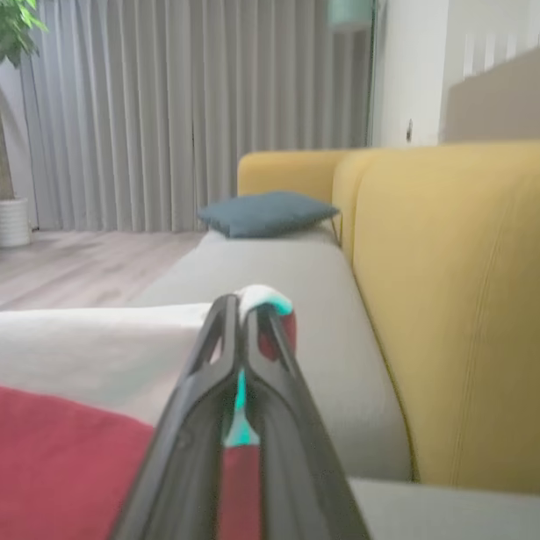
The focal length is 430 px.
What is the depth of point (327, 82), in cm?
343.8
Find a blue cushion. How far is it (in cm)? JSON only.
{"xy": [270, 214], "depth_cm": 169.7}
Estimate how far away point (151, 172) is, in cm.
381.2
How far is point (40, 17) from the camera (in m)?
3.622
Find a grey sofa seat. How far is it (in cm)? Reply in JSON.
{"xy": [301, 267], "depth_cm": 123.7}
